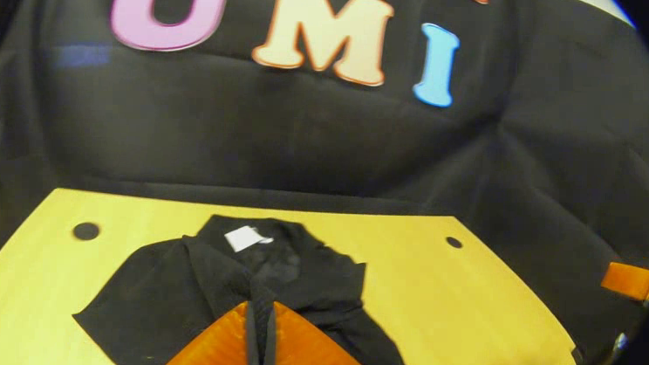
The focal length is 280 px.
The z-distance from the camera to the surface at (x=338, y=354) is 9 centimetres.
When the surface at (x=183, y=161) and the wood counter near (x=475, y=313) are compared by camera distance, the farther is the surface at (x=183, y=161).
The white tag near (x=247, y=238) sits 42 centimetres from the camera.
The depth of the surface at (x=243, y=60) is 52 centimetres.
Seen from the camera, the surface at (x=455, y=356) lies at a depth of 30 centimetres.
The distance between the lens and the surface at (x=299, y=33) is 54 centimetres.
